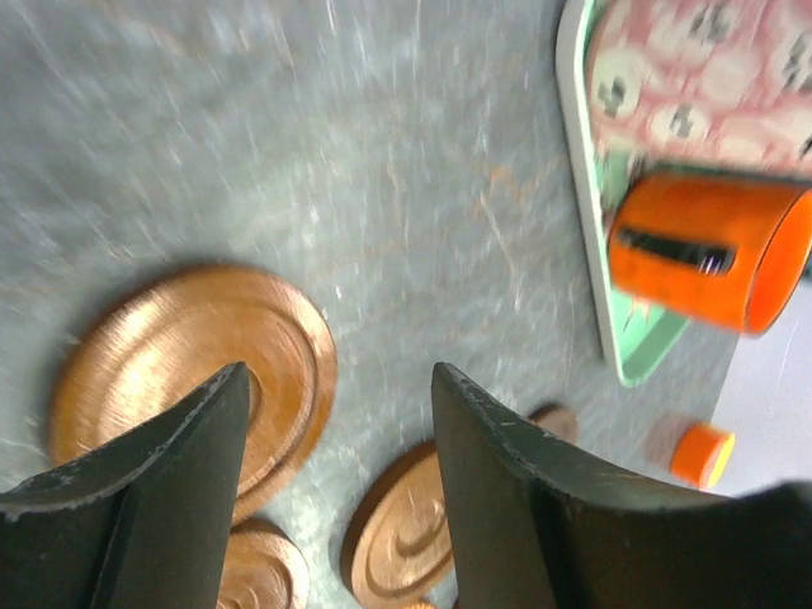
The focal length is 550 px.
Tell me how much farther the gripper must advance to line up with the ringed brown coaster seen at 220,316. 39 mm
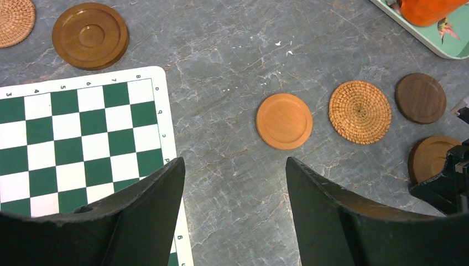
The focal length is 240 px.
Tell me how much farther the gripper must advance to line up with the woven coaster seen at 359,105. 204 mm
